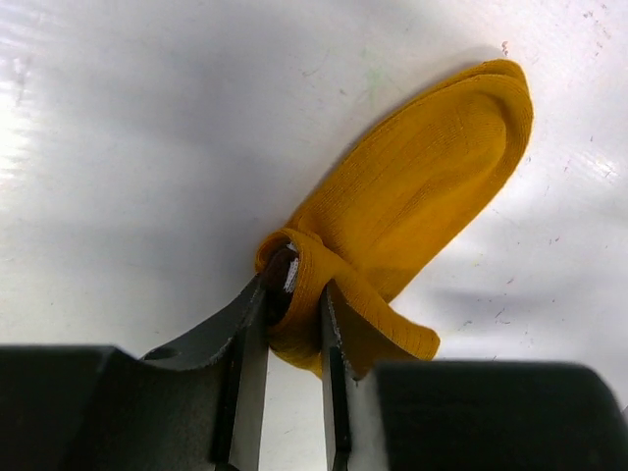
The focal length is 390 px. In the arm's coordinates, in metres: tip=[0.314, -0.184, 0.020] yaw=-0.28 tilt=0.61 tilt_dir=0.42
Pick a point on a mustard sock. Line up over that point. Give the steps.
Mustard sock: at (415, 181)
Spot straight below the gripper: (297, 283)
Offset right in the image ≈ 0.055 m
Offset up in the image ≈ 0.032 m
Image right, in the arm's axes = (cos(yaw), sin(yaw)) = (cos(-0.28), sin(-0.28)) = (0.961, -0.276)
Image up, in the arm's axes = (-sin(yaw), cos(yaw)) = (0.276, 0.961)
Move = offset right × image right + offset up × image up = 0.055 × (0.961, -0.276) + 0.032 × (0.276, 0.961) = (0.062, 0.016) m
New position = tip + move = (0.314, -0.184) + (0.062, 0.016) = (0.376, -0.168) m
Length of the move = √(0.062² + 0.016²) = 0.064 m
Lined up before the move (within 0.02 m)? 0.064 ≥ 0.02, so no
